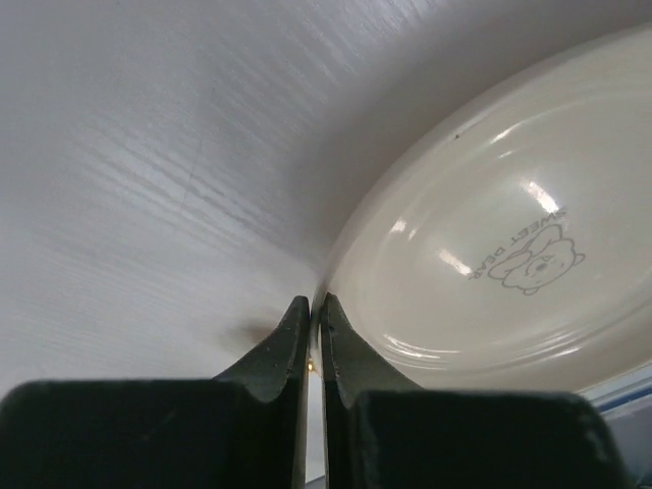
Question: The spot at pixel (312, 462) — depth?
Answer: Approx. 33.6 cm.

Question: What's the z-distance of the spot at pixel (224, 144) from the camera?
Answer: Approx. 12.4 cm.

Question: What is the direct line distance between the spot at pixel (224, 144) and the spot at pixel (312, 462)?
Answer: Approx. 30.2 cm.

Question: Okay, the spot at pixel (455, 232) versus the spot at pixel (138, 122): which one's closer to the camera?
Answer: The spot at pixel (138, 122).

